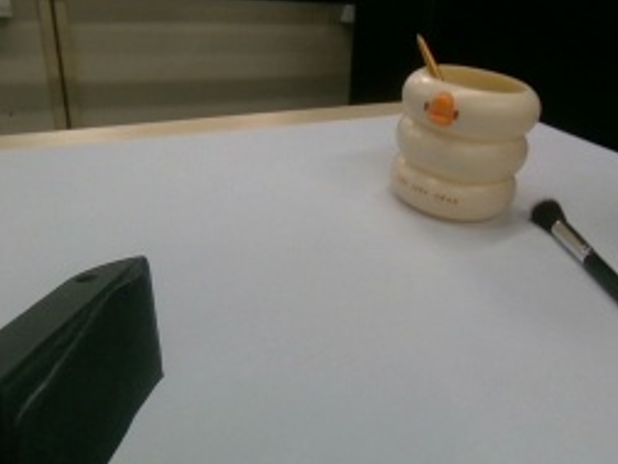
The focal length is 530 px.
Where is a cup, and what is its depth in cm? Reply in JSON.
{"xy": [469, 119], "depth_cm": 36.2}
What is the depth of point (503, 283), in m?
0.339
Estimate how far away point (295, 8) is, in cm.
174.3
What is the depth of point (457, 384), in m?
0.254
